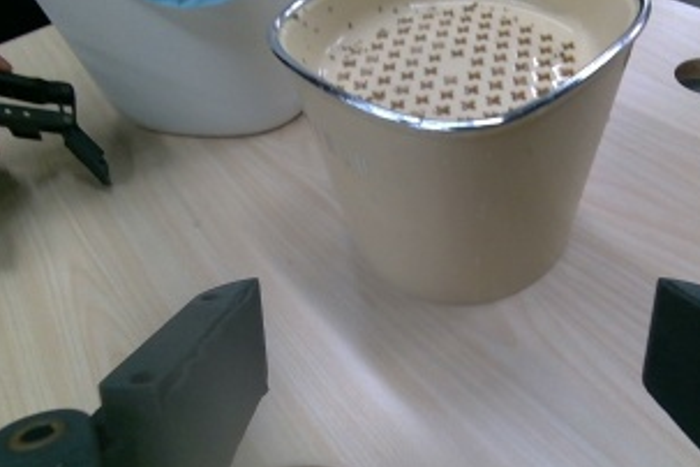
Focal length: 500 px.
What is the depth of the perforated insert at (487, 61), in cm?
24.1
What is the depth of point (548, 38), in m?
0.247
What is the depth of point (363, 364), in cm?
26.3
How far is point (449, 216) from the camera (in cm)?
21.8
